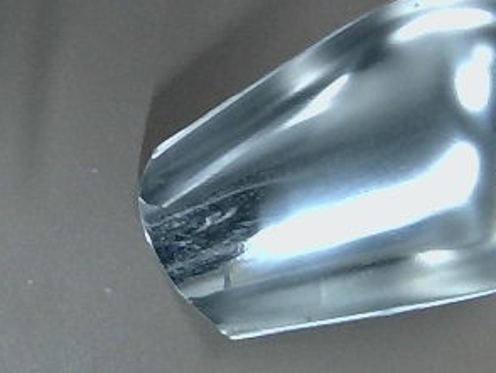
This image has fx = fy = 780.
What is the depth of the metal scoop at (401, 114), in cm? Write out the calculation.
True span ≈ 9.7 cm
Edge pixels: (374, 11), (451, 301)
Span in pixels = √((451 − 374)² + (301 − 11)²) = 300 px
Distance from the camera = focal length × true span ÷ span in pixels = 780 × 9.7 ÷ 300 = 25.2 cm
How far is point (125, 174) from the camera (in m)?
0.265
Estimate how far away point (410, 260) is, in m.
0.256
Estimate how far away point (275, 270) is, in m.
0.259
